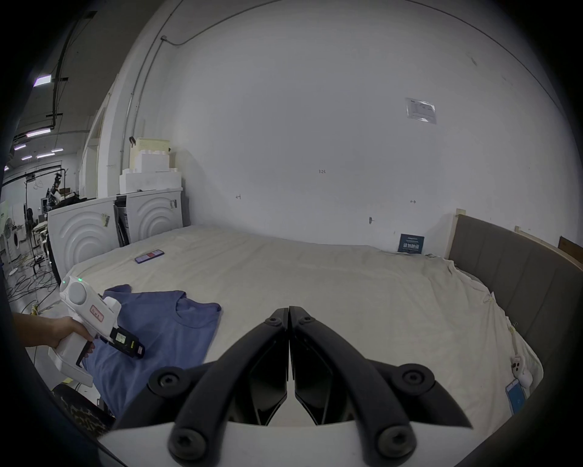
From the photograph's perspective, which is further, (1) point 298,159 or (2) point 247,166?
(2) point 247,166

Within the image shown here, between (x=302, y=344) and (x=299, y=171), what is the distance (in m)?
1.14

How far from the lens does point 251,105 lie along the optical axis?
1.08m

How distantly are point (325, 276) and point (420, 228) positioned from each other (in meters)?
0.79

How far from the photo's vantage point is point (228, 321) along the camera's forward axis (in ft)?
1.33

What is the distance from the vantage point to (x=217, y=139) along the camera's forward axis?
1252 mm

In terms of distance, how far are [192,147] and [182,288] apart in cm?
145.7

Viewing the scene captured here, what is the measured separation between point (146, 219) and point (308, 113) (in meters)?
1.45

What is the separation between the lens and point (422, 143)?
2.623 feet

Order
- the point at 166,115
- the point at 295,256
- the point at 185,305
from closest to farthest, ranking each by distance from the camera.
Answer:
1. the point at 185,305
2. the point at 295,256
3. the point at 166,115

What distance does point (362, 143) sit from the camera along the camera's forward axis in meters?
0.94

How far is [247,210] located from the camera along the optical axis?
131.1cm

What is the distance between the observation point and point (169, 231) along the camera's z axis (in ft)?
3.83

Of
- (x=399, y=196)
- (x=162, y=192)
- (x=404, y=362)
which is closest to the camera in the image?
(x=404, y=362)

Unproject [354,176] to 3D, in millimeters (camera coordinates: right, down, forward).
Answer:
(399, -364, 1009)

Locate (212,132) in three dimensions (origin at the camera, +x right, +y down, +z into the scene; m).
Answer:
(-0.705, -0.900, 1.251)

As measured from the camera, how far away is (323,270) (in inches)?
28.44

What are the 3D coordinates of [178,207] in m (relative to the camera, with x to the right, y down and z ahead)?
(-1.045, -0.241, 1.359)

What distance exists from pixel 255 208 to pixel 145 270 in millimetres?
875

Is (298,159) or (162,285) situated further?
(298,159)

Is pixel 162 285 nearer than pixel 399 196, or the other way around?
pixel 162 285

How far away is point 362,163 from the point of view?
97.2 cm

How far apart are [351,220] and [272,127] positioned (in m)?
0.86
